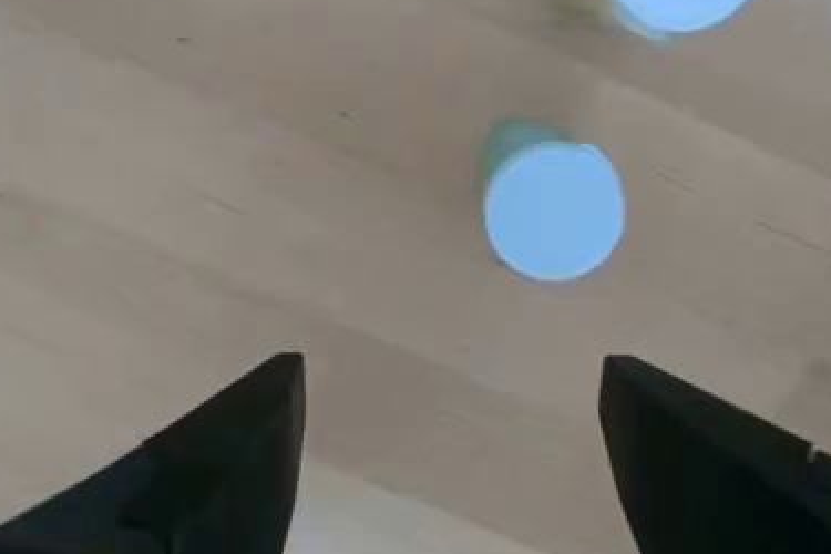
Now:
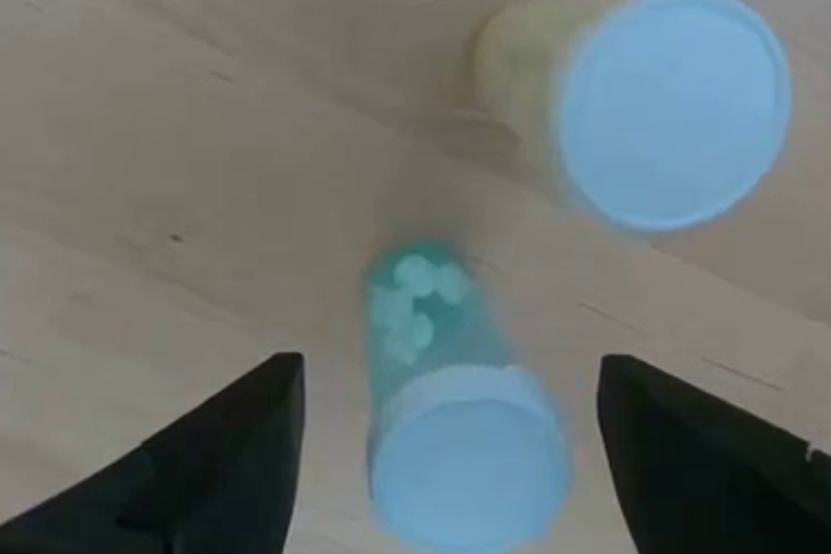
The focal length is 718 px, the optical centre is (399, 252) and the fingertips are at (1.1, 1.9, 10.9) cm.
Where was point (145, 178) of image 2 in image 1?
[328, 71]
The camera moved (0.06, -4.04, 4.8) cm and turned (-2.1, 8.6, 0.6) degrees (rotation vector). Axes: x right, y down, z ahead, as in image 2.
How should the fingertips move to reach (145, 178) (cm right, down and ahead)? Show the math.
Same point in image 1: (328, 71)
Lens distortion: small
Without the rotation = (328, 71) rotated by (2.1, -8.6, -0.6) degrees = (213, 39)
Disparity in y = 39 - 178 = -139 px
Pixels from centre = 39 - 252 = -213 px
Depth = (focal length × move down - pixels from centre × move ahead) / disparity = (718 × (-4.04) - (-213) × 4.8) / (-139) = (-2900.72 - (-1022.4)) / (-139) = -1878.32 / (-139) = 13.5 cm
Right of the camera = (x - centre x) × depth / focal length = (145 - 399) × 13.5 / 718 = -4.8 cm
Down from the camera = (y - centre y) × depth / focal length = (178 - 252) × 13.5 / 718 = -1.4 cm
From the fingertips = (right, down, depth) - fingertips = (-4.8, -1.4, 13.5) - (1.1, 1.9, 10.9) = (-5.9, -3.3, 2.6) cm
Would closing now pinch that exact spot? no
